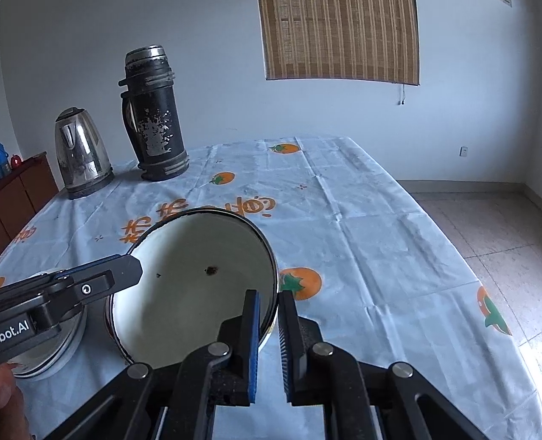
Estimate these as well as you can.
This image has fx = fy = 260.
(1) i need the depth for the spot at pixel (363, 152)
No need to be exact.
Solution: Roughly 66 centimeters.
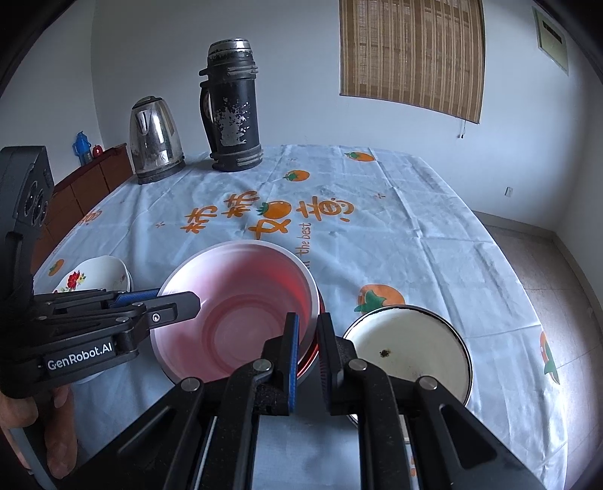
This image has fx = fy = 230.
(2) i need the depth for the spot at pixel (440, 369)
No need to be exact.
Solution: Roughly 15 centimeters.
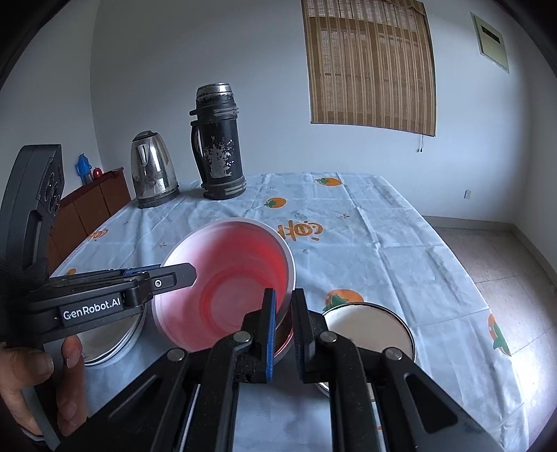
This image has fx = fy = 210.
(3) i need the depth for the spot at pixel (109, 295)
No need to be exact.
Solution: Roughly 8 centimeters.
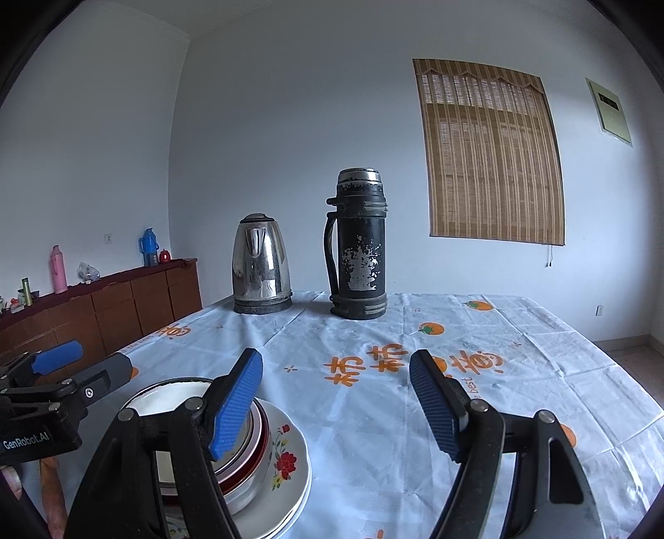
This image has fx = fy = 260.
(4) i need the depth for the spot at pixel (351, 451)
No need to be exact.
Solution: Roughly 21 centimeters.
